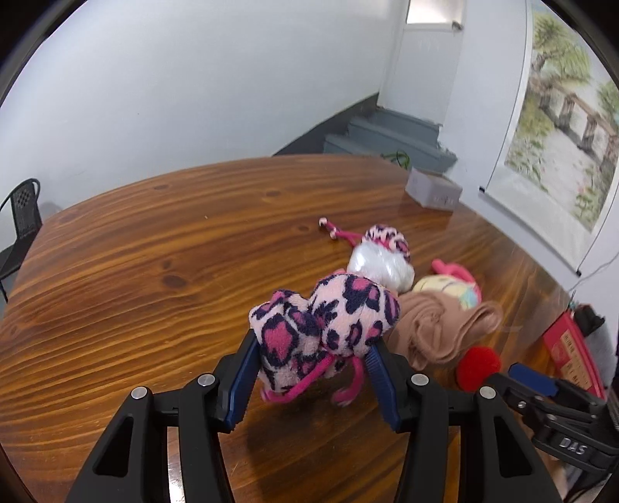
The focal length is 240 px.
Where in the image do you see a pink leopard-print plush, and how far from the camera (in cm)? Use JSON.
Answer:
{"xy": [325, 323], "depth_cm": 10.2}

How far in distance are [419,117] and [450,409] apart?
1.951m

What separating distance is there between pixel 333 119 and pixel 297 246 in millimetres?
1826

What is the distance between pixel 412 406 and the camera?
0.066 metres

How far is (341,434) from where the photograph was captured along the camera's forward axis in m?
0.133

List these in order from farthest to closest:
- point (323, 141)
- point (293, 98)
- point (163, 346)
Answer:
1. point (323, 141)
2. point (293, 98)
3. point (163, 346)

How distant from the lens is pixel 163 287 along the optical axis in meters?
0.202

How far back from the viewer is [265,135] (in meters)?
1.501

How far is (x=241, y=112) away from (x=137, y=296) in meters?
1.597

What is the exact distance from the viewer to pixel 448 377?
0.170 metres

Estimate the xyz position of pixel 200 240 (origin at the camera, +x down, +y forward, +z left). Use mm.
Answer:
(-37, 261, 134)

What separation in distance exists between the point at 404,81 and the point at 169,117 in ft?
5.771

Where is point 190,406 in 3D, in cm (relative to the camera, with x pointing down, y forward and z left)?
(4.2, 5.9, 3.8)

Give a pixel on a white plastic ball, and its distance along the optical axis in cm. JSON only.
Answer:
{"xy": [381, 267], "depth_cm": 20.2}

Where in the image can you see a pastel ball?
(460,292)

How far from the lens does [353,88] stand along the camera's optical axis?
1.496 metres

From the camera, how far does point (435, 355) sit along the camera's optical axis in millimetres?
125

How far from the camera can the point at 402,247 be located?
25.3cm

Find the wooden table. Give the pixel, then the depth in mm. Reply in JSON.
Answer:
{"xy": [155, 271], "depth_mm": 215}

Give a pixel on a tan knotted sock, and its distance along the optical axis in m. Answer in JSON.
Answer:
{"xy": [441, 329], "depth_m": 0.132}

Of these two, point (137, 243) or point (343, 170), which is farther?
point (343, 170)

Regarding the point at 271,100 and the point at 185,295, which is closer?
the point at 185,295
